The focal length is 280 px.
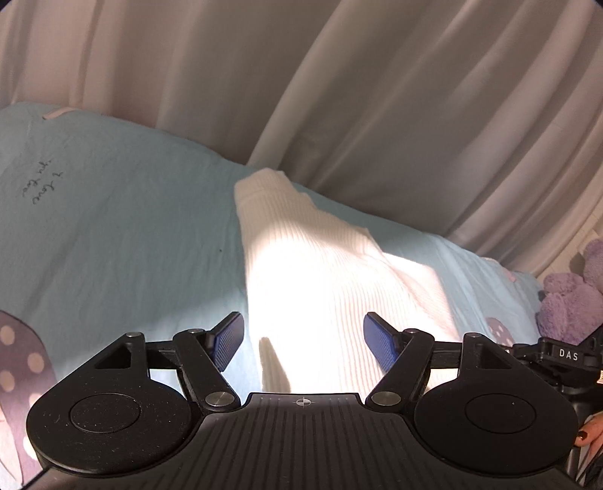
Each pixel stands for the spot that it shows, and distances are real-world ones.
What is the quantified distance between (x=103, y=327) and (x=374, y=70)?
47.9 centimetres

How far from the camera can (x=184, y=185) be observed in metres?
0.31

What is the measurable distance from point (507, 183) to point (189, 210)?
64.3 centimetres

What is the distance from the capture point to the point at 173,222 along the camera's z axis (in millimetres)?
261

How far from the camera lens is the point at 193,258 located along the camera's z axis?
0.24 metres

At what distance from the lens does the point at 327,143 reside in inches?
18.42

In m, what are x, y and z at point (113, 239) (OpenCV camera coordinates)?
(-0.175, -0.007, 0.214)

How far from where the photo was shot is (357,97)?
0.41 meters

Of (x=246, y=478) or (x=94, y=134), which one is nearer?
(x=246, y=478)

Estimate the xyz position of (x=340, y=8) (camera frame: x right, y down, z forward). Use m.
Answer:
(0.051, -0.325, 0.274)

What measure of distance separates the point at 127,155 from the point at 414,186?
1.690 ft

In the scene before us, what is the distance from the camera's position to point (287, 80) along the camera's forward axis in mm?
371

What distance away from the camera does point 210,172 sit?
0.35 meters

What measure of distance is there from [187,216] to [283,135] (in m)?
0.23

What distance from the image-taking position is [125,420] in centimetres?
4.5

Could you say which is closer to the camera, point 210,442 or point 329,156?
point 210,442

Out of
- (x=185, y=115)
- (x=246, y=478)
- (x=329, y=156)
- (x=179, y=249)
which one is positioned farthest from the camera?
(x=329, y=156)

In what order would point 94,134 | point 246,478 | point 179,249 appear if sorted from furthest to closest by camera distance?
point 94,134
point 179,249
point 246,478

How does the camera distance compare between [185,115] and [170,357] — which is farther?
[185,115]

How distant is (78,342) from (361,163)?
496 mm

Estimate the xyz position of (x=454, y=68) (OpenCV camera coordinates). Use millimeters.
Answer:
(257, -304, 350)

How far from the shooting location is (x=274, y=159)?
1.514 ft
